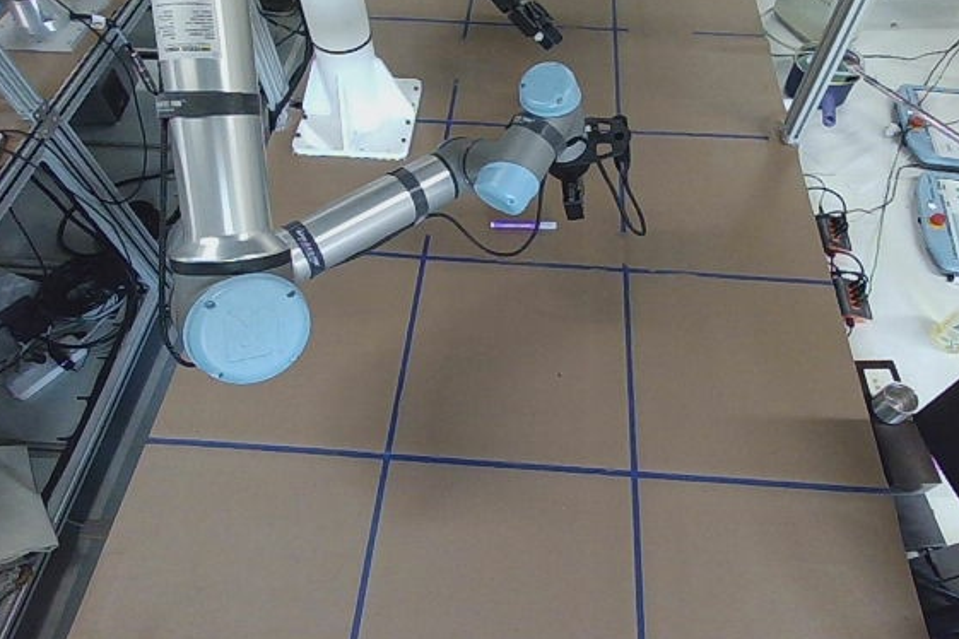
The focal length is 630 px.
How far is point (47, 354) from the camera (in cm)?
192.1
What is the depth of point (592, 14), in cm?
173.4
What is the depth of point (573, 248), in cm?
126.6
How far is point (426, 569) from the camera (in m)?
0.927
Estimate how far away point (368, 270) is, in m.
1.232
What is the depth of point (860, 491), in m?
0.989
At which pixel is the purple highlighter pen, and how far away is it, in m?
(511, 226), 1.292 m
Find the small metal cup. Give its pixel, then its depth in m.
(894, 404), 1.086 m
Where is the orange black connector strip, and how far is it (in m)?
(853, 291), 1.281 m
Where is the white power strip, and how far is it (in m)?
(21, 385), 1.868 m
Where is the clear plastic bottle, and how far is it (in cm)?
(956, 330), 120.8 cm
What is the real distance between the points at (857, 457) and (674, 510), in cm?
31.9
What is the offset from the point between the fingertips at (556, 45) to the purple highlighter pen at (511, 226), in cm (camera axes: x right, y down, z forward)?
-9.5, 39.1, -5.4
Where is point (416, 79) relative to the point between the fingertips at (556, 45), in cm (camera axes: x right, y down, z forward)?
-32.9, 0.6, 21.0
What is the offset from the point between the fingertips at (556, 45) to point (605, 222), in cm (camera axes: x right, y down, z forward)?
10.0, 38.2, -3.7
